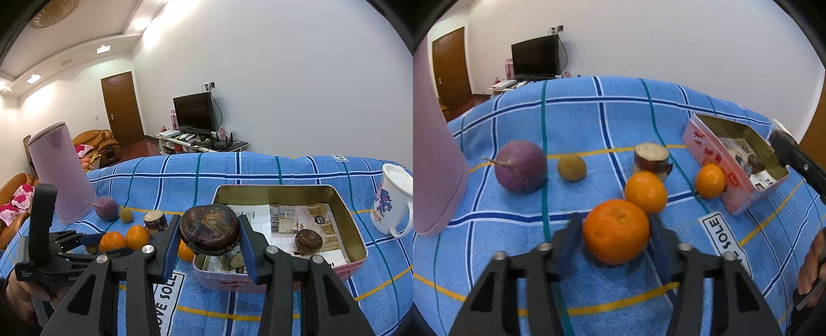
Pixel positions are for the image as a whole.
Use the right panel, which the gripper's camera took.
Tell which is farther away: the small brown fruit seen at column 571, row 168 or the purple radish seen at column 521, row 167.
the small brown fruit
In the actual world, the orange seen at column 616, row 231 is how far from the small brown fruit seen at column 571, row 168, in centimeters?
about 7.9 centimeters
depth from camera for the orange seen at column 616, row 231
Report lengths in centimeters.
about 9.2 centimeters
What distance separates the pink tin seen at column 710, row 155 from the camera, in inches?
about 6.9 inches
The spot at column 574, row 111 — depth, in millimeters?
about 189 millimeters
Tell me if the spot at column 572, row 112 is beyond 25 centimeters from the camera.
nope
